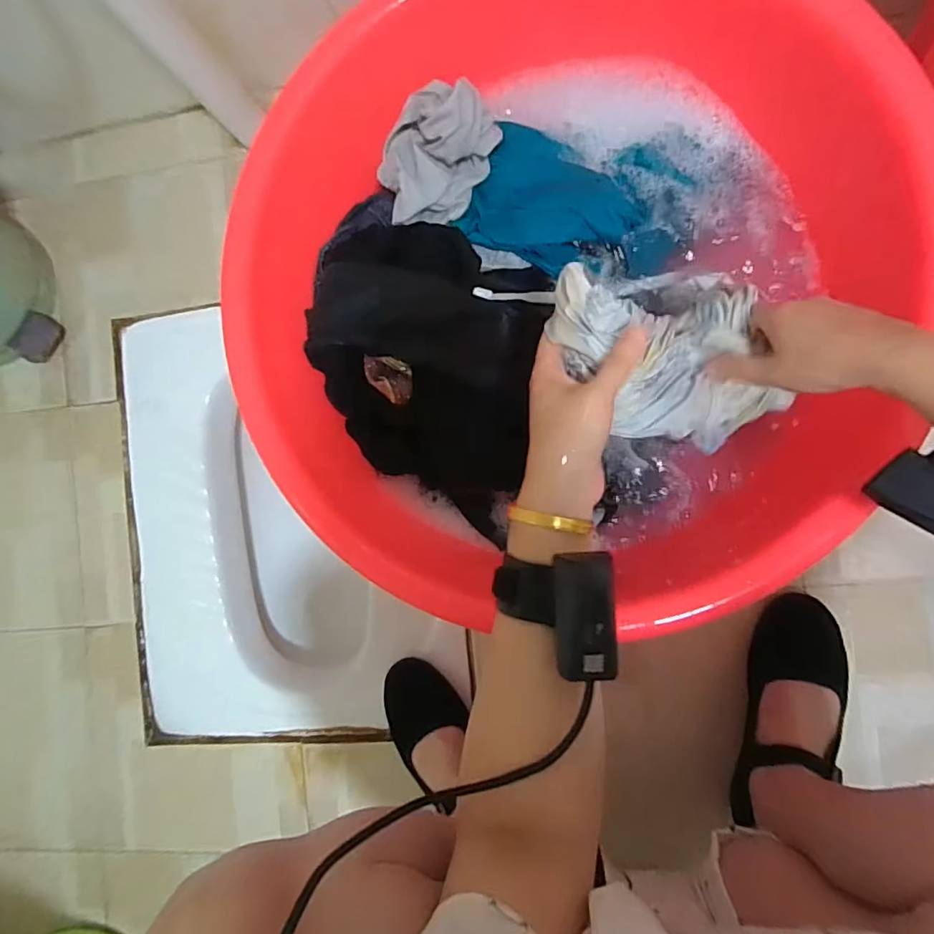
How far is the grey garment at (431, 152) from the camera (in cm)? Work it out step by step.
Edges: (468, 81), (396, 225)
Physical span ≈ 15.5 cm
Span in the image = sqrt((468 - 396)^2 + (225 - 81)^2) = 161 px
Focal length ≈ 530 px
Distance = focal length * physical span / span in the image = 530 * 15.5 / 161 = 51.0 cm
